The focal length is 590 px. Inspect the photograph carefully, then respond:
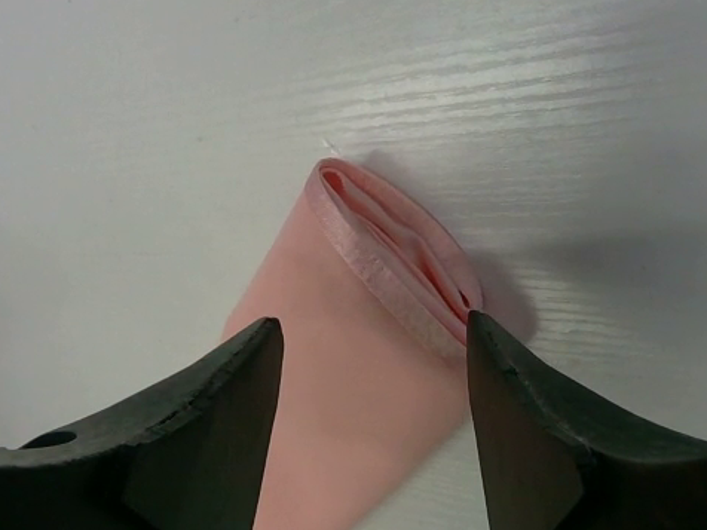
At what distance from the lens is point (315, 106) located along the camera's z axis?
0.639ft

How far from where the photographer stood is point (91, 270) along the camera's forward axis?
299 millimetres

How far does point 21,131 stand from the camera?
0.974 ft

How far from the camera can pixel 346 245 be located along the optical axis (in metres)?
0.174

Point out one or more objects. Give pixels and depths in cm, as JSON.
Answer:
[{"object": "case", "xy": [348, 367], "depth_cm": 19.0}]

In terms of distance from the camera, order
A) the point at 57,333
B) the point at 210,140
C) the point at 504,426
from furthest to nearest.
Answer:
the point at 57,333 → the point at 210,140 → the point at 504,426

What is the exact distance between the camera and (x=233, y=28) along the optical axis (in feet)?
0.670

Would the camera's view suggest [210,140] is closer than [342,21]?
No

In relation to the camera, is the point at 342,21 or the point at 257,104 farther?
the point at 257,104

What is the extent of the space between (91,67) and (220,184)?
0.272 feet

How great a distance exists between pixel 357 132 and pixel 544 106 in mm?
61

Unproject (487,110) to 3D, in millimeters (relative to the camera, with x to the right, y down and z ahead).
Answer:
(38, -44, 162)

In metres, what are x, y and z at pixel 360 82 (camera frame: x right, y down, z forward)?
(0.002, -0.057, 0.183)

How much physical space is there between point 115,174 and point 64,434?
207mm

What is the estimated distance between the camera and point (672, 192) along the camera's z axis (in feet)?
0.466

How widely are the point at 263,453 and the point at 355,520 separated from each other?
11.7 centimetres

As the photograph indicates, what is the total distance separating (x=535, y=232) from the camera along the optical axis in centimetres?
16.5

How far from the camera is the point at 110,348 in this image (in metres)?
0.310
